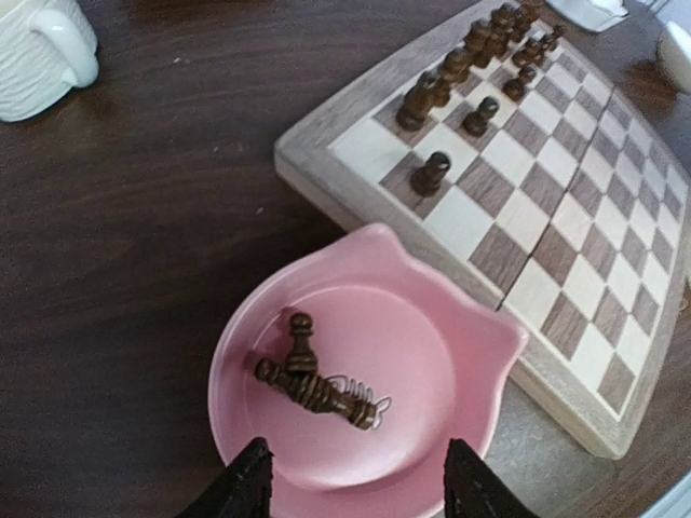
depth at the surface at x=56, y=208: 170 millimeters.
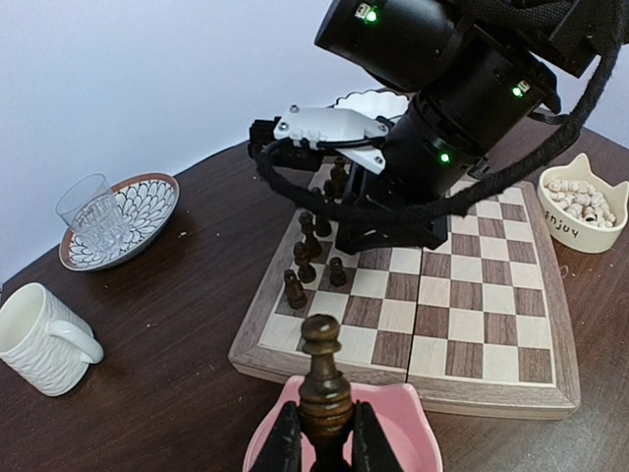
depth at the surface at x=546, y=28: 104 millimeters.
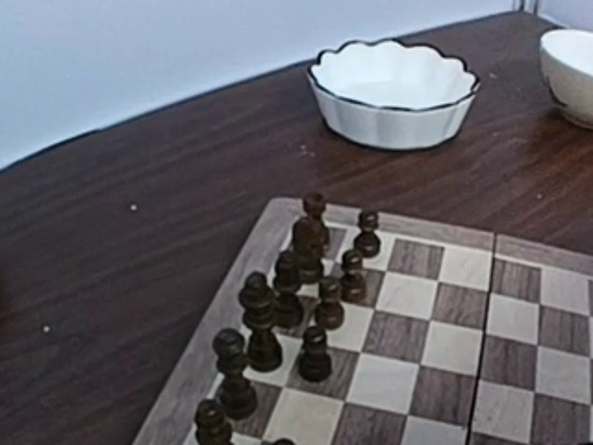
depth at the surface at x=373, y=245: 353 millimeters.
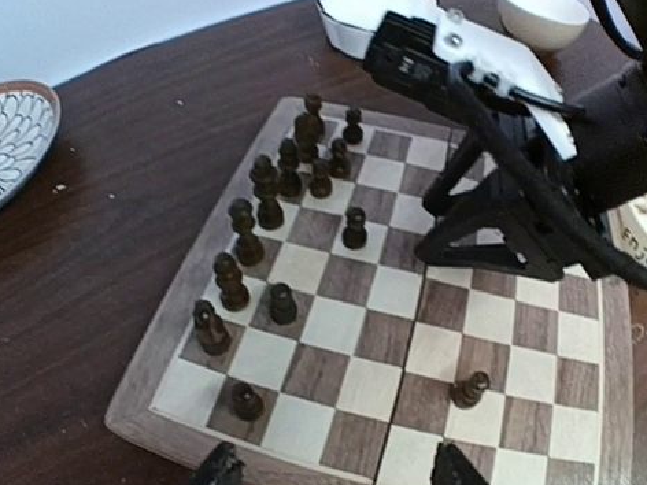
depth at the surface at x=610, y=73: 474 millimeters.
